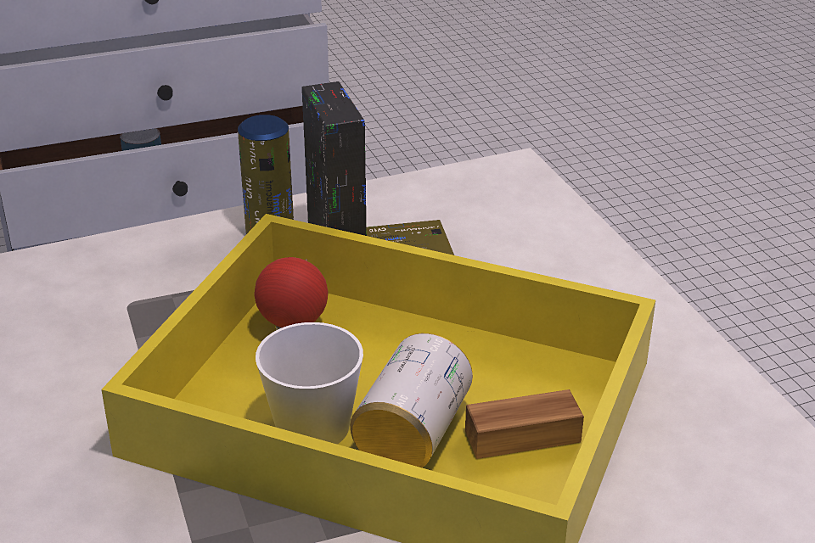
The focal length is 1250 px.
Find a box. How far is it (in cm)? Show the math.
Position in the image: (334, 159)
Edges: (332, 82), (338, 229)
Size in the image = sqrt((338 - 332)^2 + (229 - 82)^2) = 147 px
Actual size ≈ 14.7 cm
Depth = focal length * actual size / size in the image = 1250 * 14.7 / 147 = 125.0 cm
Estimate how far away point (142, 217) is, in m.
2.28
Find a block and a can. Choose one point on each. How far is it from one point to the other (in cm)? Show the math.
Block: at (523, 423), depth ≈ 106.5 cm
Can: at (265, 168), depth ≈ 130.1 cm
Offset in the image plane ≈ 34.2 cm
Depth offset = 130.1 - 106.5 = 23.6 cm
Straight-line distance = sqrt(offset in the image plane^2 + depth offset^2) = sqrt(34.2^2 + 23.6^2) = 41.6 cm
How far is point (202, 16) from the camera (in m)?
2.21
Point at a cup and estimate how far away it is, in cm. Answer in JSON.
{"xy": [311, 366], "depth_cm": 111.5}
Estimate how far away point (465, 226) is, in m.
1.39
